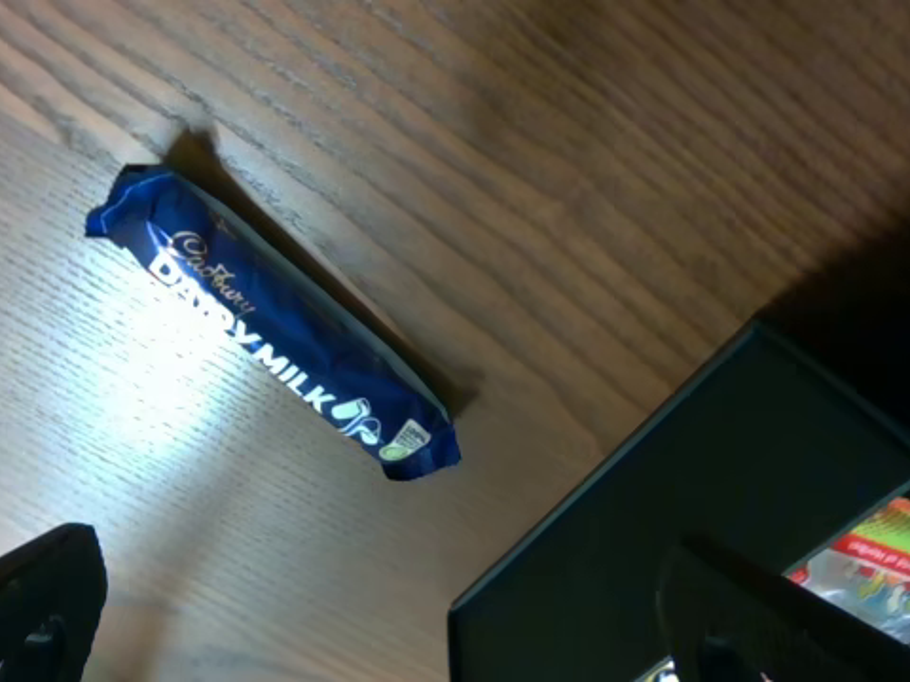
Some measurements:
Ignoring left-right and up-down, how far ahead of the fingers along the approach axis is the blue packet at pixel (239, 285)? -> about 10.9 centimetres
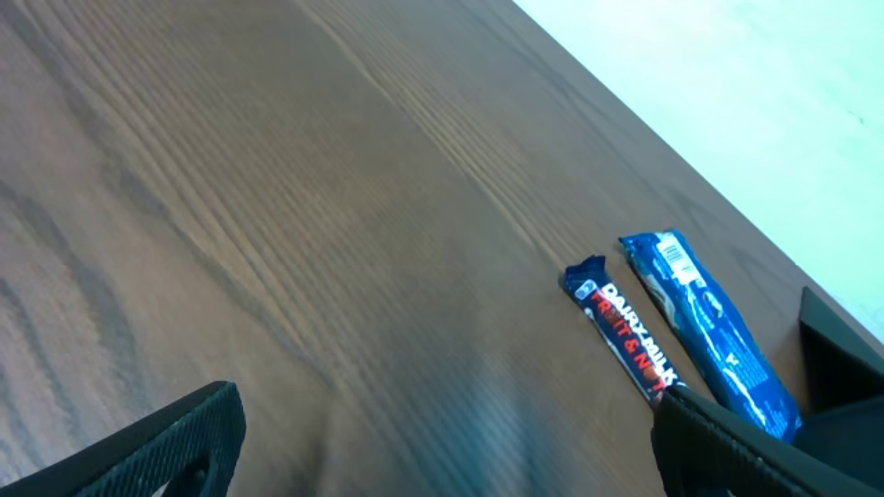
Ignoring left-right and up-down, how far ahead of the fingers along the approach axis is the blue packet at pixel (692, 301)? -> about 21.1 centimetres
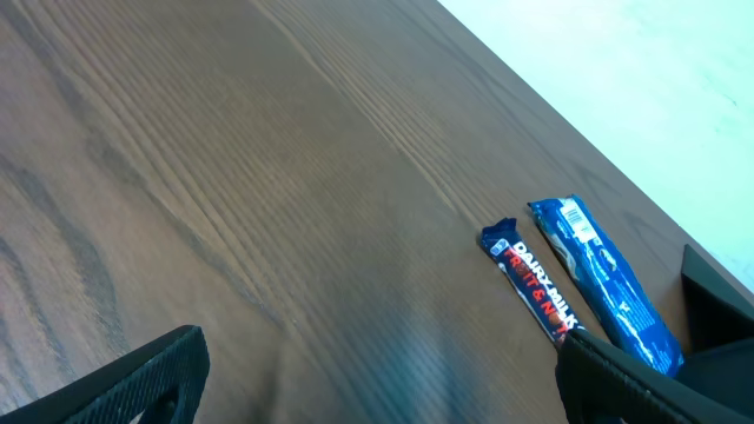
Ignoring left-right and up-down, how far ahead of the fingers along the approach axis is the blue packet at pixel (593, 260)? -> about 20.9 centimetres
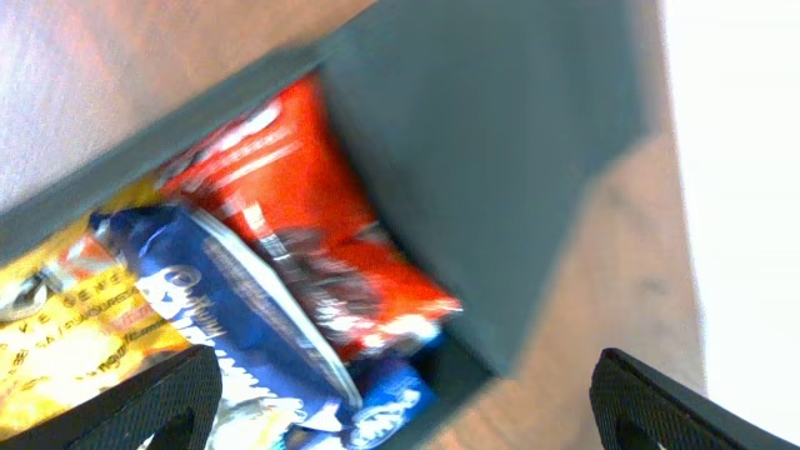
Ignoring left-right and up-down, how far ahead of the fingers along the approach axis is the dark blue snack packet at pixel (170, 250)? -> about 5.2 centimetres
